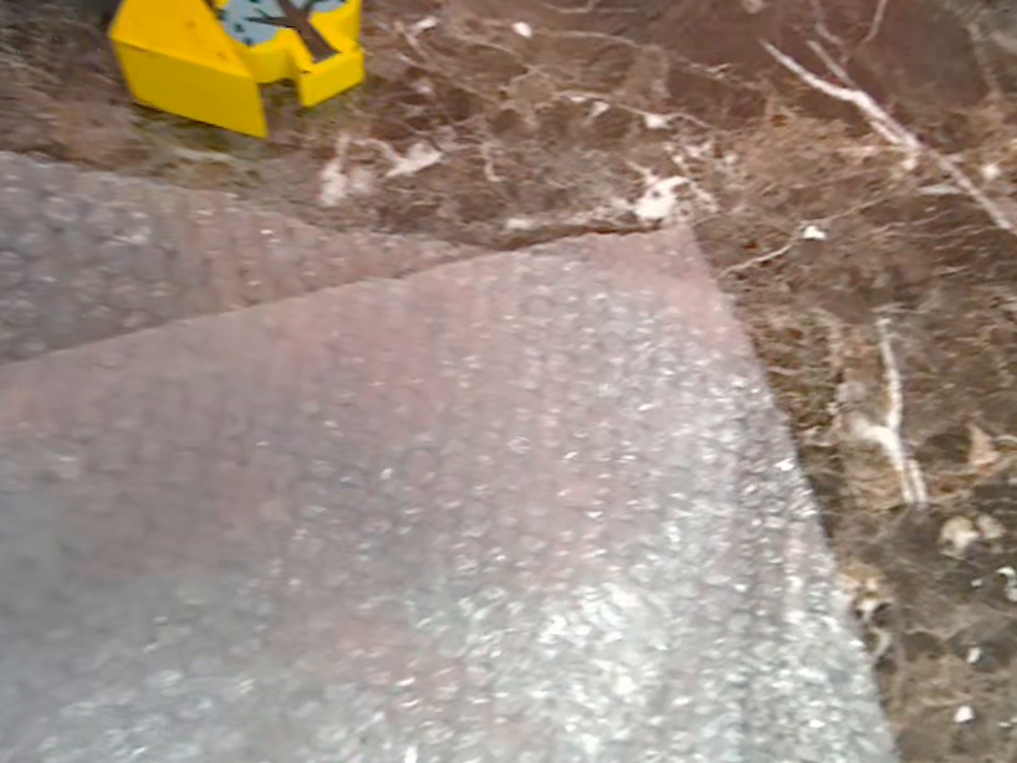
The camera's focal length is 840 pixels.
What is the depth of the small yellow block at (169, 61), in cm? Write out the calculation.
True size ≈ 3.6 cm
Opposite edges: (130, 89), (221, 26)
Size in pixels = sqrt((221 - 130)^2 + (89 - 26)^2) = 111 px
Depth = focal length * true size / size in pixels = 840 * 3.6 / 111 = 27.2 cm
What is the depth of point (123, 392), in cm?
24.6
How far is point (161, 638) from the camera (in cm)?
22.8
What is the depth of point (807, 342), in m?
0.321
